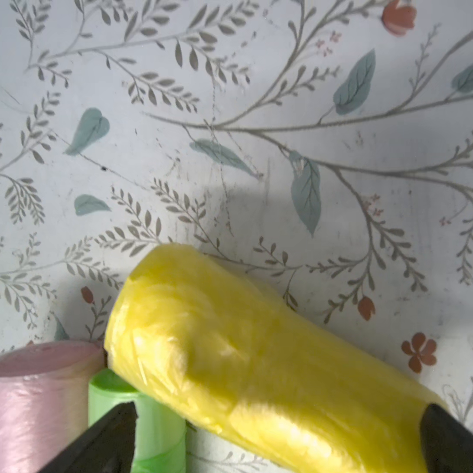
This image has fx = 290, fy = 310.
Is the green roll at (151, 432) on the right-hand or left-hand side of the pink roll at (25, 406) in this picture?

right

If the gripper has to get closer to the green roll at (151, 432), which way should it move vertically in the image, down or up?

down

